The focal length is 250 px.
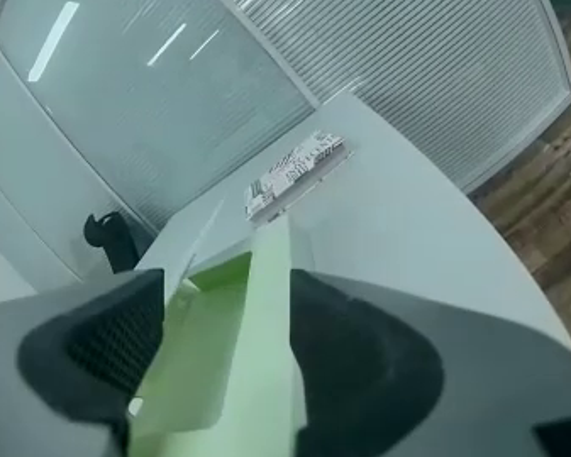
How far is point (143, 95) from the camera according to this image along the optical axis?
0.860m

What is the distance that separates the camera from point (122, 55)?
74.4cm

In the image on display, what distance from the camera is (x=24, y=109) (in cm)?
86.8

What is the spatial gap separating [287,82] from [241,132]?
27.5 centimetres

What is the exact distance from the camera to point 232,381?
22.4cm

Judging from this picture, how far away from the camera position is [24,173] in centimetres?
114.4

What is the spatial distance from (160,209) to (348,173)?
107.9 centimetres

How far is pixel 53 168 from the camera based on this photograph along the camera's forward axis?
3.629 ft

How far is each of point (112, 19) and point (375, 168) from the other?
3.717ft

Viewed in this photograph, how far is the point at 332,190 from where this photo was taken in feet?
1.498

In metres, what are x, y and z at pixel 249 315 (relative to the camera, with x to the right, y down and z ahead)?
(-0.035, 0.094, 0.279)

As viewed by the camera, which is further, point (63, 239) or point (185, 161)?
point (63, 239)

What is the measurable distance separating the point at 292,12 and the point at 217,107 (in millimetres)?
462

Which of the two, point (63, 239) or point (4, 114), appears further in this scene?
point (63, 239)

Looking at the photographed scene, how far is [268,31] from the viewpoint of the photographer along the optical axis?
72.8 cm

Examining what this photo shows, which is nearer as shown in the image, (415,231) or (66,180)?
(415,231)

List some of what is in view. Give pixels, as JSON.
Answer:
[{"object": "folder", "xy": [241, 398]}]

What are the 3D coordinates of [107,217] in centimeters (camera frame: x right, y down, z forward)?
(-92.1, -0.9, 115.7)
